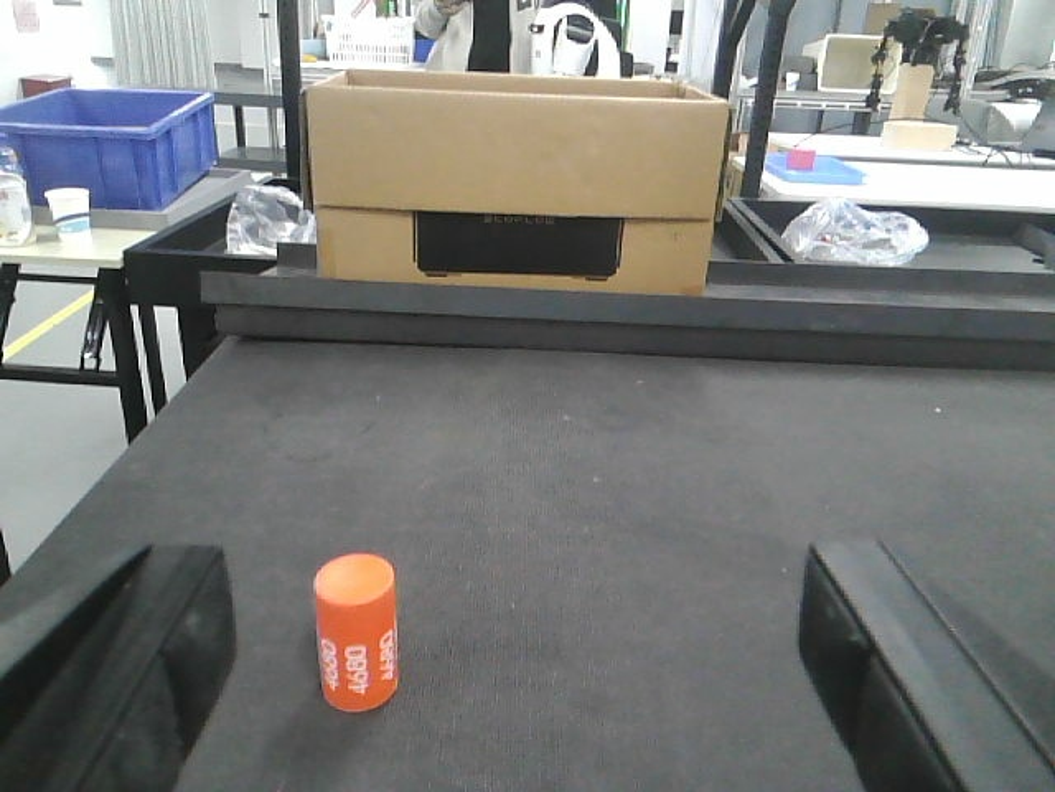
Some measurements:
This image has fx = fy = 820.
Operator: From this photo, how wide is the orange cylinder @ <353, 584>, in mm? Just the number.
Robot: 44
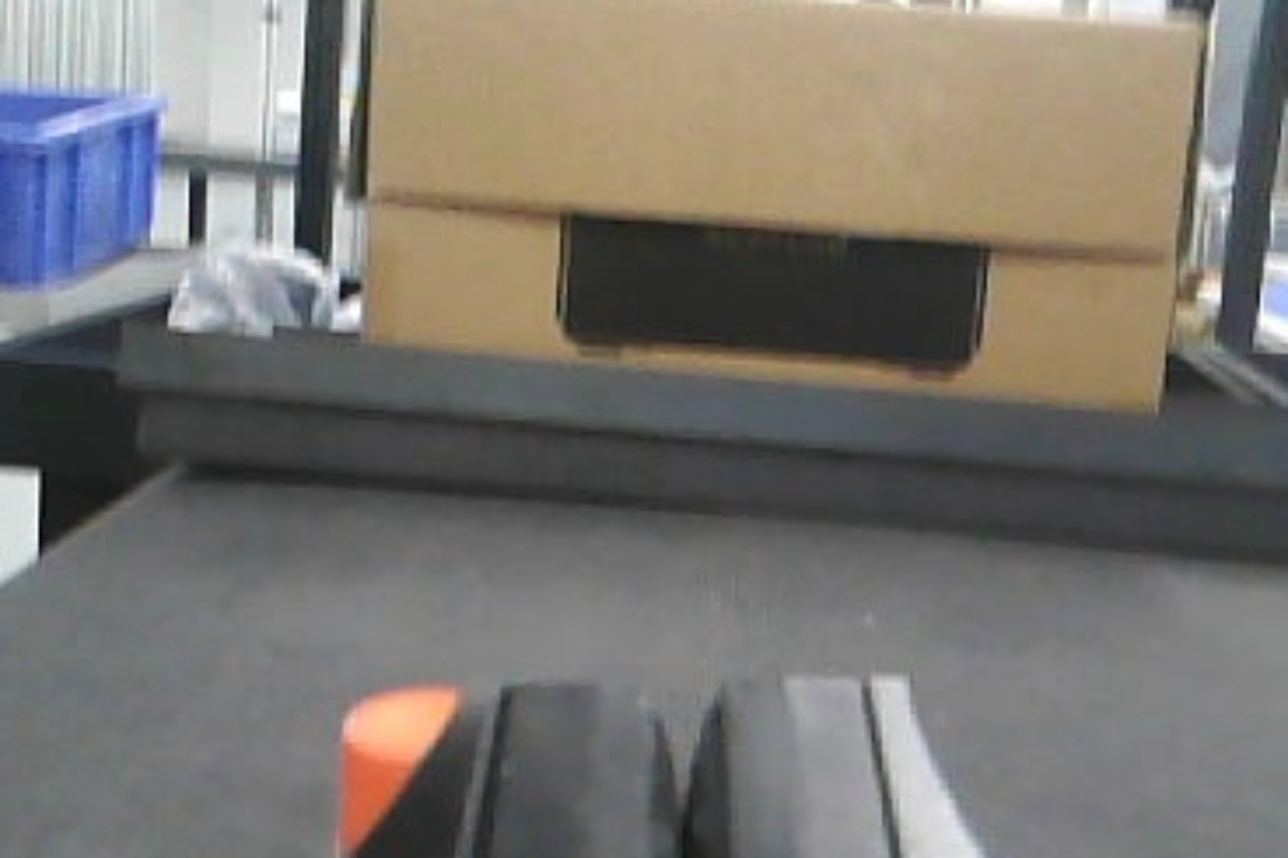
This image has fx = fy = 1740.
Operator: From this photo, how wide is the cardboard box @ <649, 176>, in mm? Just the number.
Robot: 210
